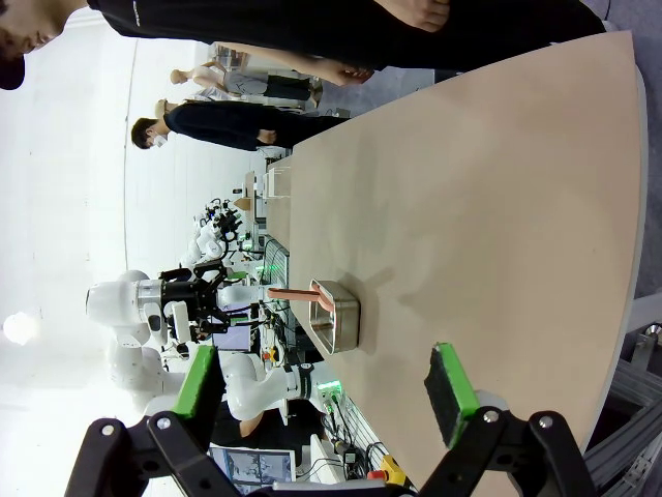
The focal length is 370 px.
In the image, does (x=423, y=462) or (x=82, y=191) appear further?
(x=82, y=191)

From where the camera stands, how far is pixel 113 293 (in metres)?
0.652

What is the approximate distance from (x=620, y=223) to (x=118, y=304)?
2.560 feet

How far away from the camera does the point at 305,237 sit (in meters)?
1.129

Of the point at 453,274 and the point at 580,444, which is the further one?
the point at 453,274

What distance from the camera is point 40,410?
12.031 ft

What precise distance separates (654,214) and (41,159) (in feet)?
18.981

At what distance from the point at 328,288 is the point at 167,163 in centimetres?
451.4

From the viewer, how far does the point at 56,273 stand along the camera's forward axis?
13.476ft

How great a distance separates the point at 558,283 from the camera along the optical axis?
29.2 cm

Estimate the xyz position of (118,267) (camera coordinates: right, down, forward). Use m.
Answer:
(-2.893, 0.178, 4.480)

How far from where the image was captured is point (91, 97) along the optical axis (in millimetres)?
3920

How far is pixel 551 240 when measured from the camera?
0.981 ft

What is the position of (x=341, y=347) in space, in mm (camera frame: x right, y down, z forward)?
(17, 182, 718)

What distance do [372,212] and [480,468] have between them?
60.4cm

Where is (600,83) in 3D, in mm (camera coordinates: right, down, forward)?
(219, -140, 228)

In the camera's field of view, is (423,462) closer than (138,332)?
Yes

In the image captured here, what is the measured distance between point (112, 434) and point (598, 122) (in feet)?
1.164

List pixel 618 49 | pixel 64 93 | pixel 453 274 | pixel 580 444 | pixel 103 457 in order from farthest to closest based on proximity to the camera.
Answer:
pixel 64 93 → pixel 453 274 → pixel 580 444 → pixel 618 49 → pixel 103 457

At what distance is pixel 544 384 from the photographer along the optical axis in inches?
11.82

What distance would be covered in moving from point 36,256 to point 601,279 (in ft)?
18.460

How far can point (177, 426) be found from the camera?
91 mm

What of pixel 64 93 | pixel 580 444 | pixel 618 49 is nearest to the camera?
pixel 618 49
